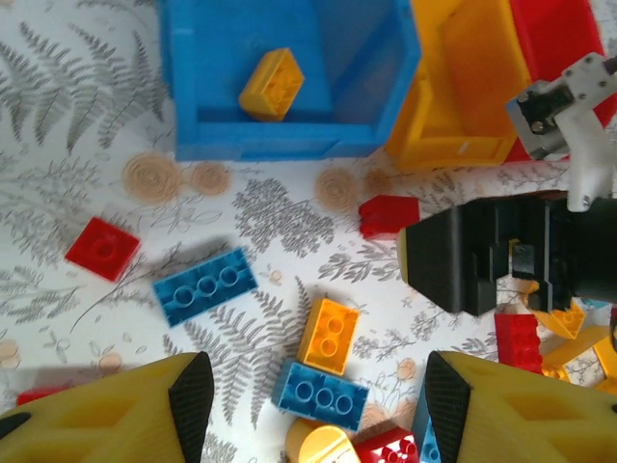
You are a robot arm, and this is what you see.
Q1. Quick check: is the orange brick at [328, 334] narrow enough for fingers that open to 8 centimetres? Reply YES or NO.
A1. YES

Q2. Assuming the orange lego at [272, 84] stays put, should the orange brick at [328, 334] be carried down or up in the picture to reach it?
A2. Up

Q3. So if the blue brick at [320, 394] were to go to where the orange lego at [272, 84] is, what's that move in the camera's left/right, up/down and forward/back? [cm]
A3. 3.7 centimetres left, 22.9 centimetres up, 2.1 centimetres forward

